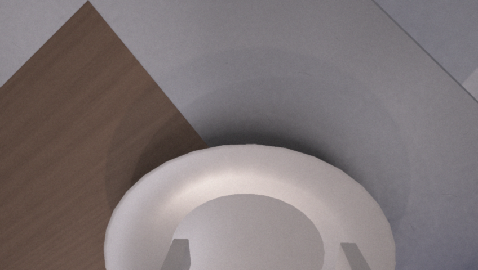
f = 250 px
- hand-frame displacement to the surface at (88,135) (millimeters): 144 to the left, 36 up and 84 forward
- remaining stroke from the jaw tips to the surface at (465,221) (millimeters): 82
- the surface at (465,221) lateral side vs the fingertips: right
- the plate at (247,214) offset from gripper (L/R) (millimeters): 8 to the left
- gripper line to the surface at (283,150), vertical (wrist cam) (millimeters): 36 up
- fingertip-to-surface at (283,150) lateral offset (millimeters): 17 to the right
- the plate camera range (millimeters): 227
